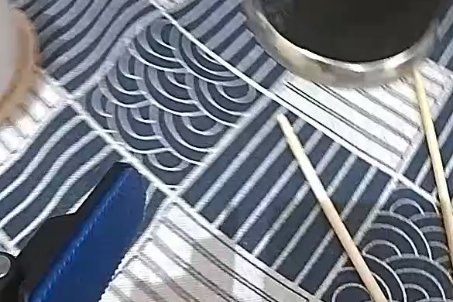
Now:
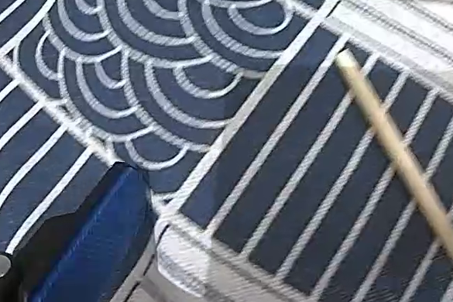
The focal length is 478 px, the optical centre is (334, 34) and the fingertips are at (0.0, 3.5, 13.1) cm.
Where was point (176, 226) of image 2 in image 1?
[177, 203]
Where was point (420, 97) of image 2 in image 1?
[328, 145]
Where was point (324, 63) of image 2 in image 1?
[270, 120]
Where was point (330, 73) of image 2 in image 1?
[274, 126]
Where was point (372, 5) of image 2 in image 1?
[302, 88]
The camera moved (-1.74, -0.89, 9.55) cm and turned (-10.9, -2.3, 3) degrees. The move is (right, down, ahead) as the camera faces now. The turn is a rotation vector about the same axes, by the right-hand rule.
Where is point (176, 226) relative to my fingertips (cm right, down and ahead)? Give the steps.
In image 1: (177, 203)
Lens distortion: significant, but it mostly cancels in the depth
Corrected for the turn = (177, 203) rotated by (10.9, 2.3, -3) degrees = (211, 112)
Disparity in y = 112 - 226 = -114 px
Pixels from centre = 112 - 34 = 78 px
Depth = (focal length × move down - pixels from centre × move ahead) / disparity = (478 × (-0.89) - 78 × 9.55) / (-114) = (-425.42 - 744.9) / (-114) = -1170.32 / (-114) = 10.3 cm
Right of the camera ≈ -3.8 cm
Down from the camera ≈ 4.6 cm
Offset = (right, down, depth) - fingertips = (-3.8, 4.6, 10.3) - (0.0, 3.5, 13.1) = (-3.8, 1.1, -2.8) cm
Would the fingertips close on that exact spot? maybe
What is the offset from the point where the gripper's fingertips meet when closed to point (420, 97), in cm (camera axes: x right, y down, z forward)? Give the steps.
In image 1: (328, 145)
Lens distortion: small
Corrected for the turn = (328, 145) rotated by (10.9, 2.3, -3) degrees = (350, 52)
Disparity in x = 350 - 420 = -70 px
Pixels from centre = 350 - 334 = 16 px
Depth = (focal length × move right - pixels from centre × move ahead) / disparity = (478 × (-1.74) - 16 × 9.55) / (-70) = (-831.72 - 152.8) / (-70) = -984.52 / (-70) = 14.1 cm
Right of the camera = (x - centre x) × depth / focal length = (420 - 334) × 14.1 / 478 = 2.5 cm
Down from the camera = (y - centre y) × depth / focal length = (97 - 34) × 14.1 / 478 = 1.9 cm
Offset = (right, down, depth) - fingertips = (2.5, 1.9, 14.1) - (0.0, 3.5, 13.1) = (2.5, -1.6, 1.0) cm
Would the fingertips close on that exact spot? maybe
